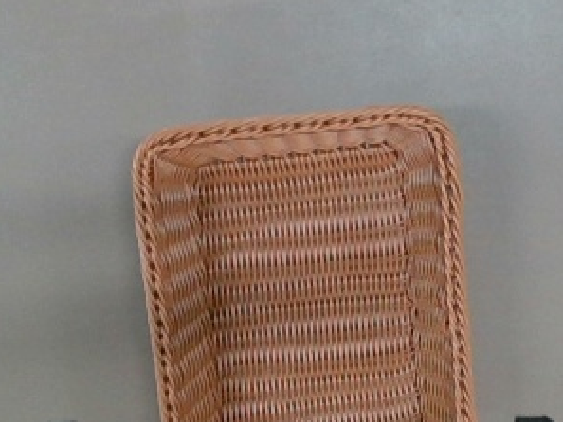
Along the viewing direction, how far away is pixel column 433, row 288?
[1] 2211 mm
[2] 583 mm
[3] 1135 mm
[2]
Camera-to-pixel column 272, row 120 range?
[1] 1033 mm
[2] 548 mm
[2]
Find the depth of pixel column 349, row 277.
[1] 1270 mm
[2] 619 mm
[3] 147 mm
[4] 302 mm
[2]
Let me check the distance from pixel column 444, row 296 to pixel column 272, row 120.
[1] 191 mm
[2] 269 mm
[1]
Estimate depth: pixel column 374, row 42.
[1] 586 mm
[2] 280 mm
[1]
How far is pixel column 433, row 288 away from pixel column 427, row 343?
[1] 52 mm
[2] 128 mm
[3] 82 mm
[1]
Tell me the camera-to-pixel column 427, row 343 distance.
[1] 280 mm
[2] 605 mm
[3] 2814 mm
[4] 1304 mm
[2]
